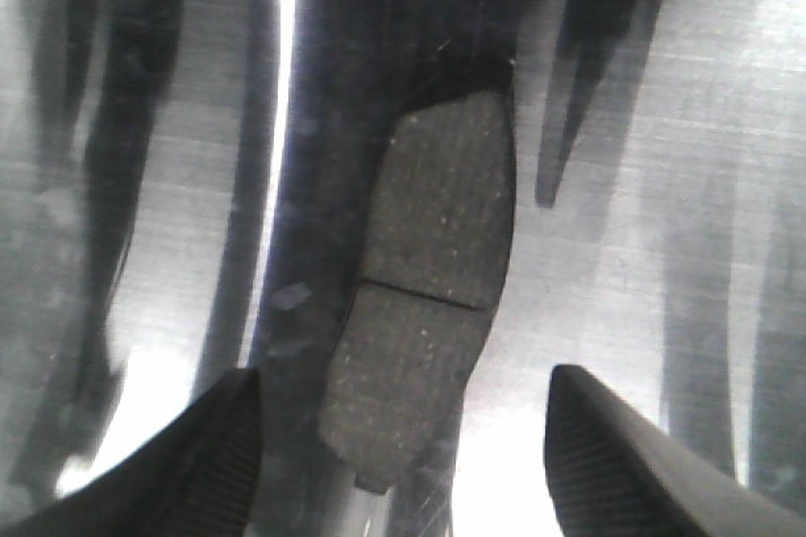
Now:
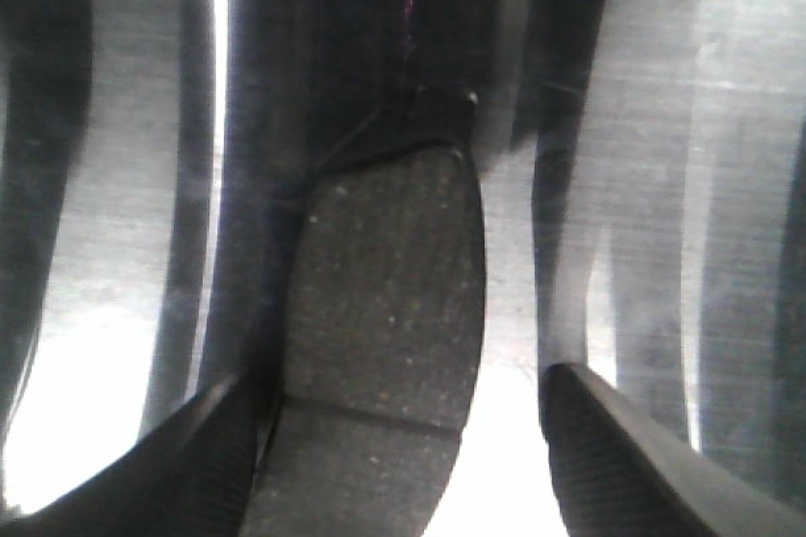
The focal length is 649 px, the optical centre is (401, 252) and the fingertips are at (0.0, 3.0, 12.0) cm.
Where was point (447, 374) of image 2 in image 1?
[482, 264]
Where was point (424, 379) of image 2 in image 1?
[465, 268]
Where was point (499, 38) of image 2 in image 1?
[536, 19]
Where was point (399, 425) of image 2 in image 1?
[445, 305]
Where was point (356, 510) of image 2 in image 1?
[408, 374]
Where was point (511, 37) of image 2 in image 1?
[547, 19]
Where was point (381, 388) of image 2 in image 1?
[433, 274]
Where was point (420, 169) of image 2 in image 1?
[471, 105]
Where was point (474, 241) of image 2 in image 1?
[507, 161]
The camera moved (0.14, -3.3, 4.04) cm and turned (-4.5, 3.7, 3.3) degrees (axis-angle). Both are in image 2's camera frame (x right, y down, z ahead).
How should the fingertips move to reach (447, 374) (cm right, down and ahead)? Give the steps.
Same point in image 1: (482, 264)
Lens distortion: small
Without the rotation = (482, 264) rotated by (4.5, -3.7, -3.3) degrees = (439, 210)
Shift in y = 210 - 374 = -164 px
Pixels from centre = 210 - 252 = -42 px
Depth = (focal length · move down - pixels from centre · move ahead) / shift = (649 · (-3.3) - (-42) · 4.04) / (-164) = (-2141.7 - (-169.68)) / (-164) = -1972.02 / (-164) = 12.0 cm
Right of the camera = (x - centre x) · depth / focal length = (447 - 401) · 12.0 / 649 = 0.9 cm
Down from the camera = (y - centre y) · depth / focal length = (374 - 252) · 12.0 / 649 = 2.3 cm
Offset = (right, down, depth) - fingertips = (0.9, 2.3, 12.0) - (0.0, 3.0, 12.0) = (0.9, -0.7, 0.0) cm
Between the fingers? yes
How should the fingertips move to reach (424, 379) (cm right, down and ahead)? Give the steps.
Same point in image 1: (465, 268)
Lens distortion: small
Without the rotation = (465, 268) rotated by (4.5, -3.7, -3.3) degrees = (422, 215)
Shift in y = 215 - 379 = -164 px
Pixels from centre = 215 - 252 = -37 px
Depth = (focal length · move down - pixels from centre · move ahead) / shift = (649 · (-3.3) - (-37) · 4.04) / (-164) = (-2141.7 - (-149.48)) / (-164) = -1992.22 / (-164) = 12.1 cm
Right of the camera = (x - centre x) · depth / focal length = (424 - 401) · 12.1 / 649 = 0.4 cm
Down from the camera = (y - centre y) · depth / focal length = (379 - 252) · 12.1 / 649 = 2.4 cm
Offset = (right, down, depth) - fingertips = (0.4, 2.4, 12.1) - (0.0, 3.0, 12.0) = (0.4, -0.6, 0.1) cm
Between the fingers? yes
